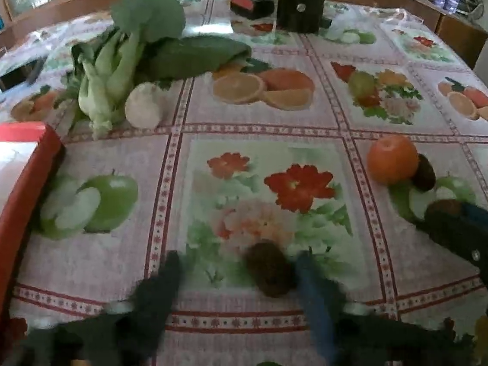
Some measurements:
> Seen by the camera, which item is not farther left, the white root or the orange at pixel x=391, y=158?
The orange
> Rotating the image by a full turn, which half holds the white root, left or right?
Left
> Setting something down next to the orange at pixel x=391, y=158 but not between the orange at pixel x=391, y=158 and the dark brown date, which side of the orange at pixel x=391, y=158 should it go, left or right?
Right
